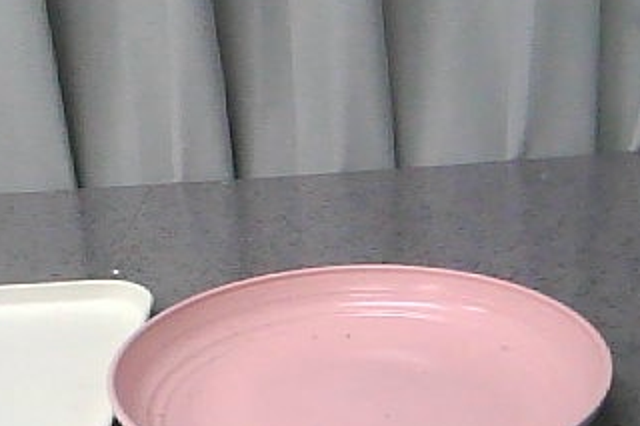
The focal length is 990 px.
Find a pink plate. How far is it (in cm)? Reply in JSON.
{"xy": [433, 387], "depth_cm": 41.4}
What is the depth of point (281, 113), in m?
0.787
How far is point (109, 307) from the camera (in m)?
0.521
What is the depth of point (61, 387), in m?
0.440
